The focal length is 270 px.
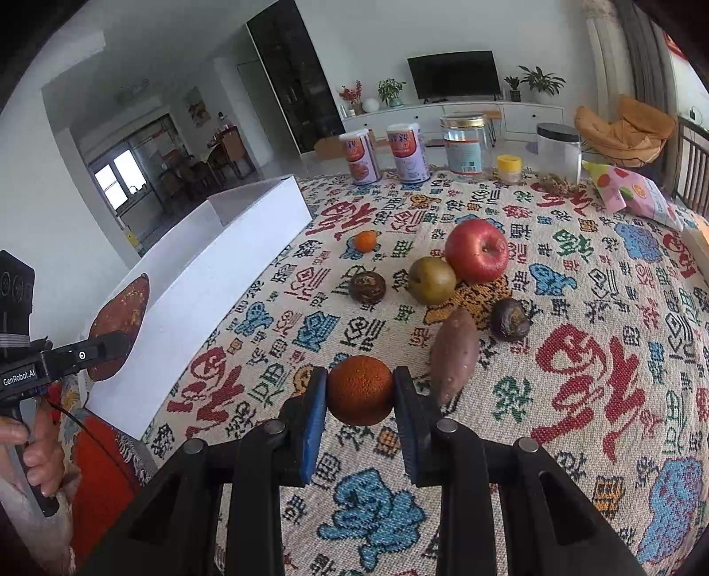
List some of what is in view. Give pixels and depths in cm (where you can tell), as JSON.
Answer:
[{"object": "green-brown fruit", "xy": [431, 280], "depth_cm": 24.6}, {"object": "dark orange", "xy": [359, 390], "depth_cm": 10.5}, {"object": "small tangerine", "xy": [364, 242], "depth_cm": 36.0}, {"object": "glass jar", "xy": [465, 145]}, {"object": "red apple", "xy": [477, 250], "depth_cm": 23.8}, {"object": "small yellow pot", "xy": [509, 168], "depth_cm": 38.2}]

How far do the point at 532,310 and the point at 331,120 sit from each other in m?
3.363

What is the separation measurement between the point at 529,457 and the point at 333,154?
314.9cm

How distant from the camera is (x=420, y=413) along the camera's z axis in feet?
0.273

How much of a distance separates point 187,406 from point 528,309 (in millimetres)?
394

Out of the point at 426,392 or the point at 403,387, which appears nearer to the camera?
the point at 403,387

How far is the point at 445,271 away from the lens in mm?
245

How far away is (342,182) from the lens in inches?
23.97

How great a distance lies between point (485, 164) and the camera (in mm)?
416

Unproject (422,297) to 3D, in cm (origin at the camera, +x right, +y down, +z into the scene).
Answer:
(6.2, -0.7, 25.7)

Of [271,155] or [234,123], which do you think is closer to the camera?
[234,123]

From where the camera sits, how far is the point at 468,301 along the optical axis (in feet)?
0.855

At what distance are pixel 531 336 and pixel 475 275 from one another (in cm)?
8.1

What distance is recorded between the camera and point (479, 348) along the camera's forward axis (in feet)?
0.732

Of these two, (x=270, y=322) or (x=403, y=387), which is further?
(x=270, y=322)

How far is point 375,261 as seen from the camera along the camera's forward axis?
0.351 meters

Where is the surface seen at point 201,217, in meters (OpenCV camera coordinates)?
(-0.385, -0.215, 0.568)

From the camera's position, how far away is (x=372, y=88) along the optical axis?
7.514 ft
